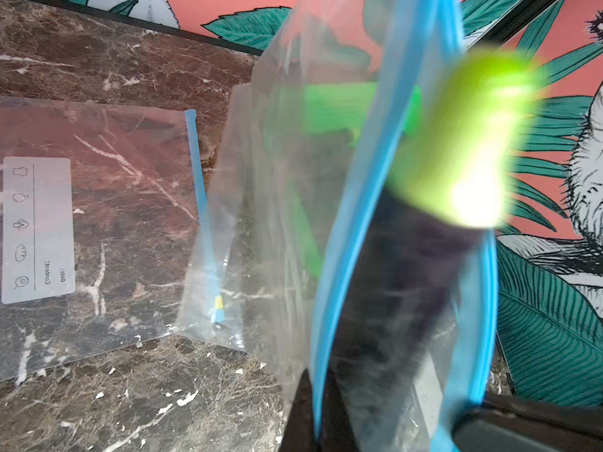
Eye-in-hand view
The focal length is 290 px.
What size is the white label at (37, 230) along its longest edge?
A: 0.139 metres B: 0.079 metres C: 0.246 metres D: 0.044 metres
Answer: A: 0.139 metres
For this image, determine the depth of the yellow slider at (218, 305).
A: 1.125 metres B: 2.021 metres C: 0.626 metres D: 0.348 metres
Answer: D: 0.348 metres
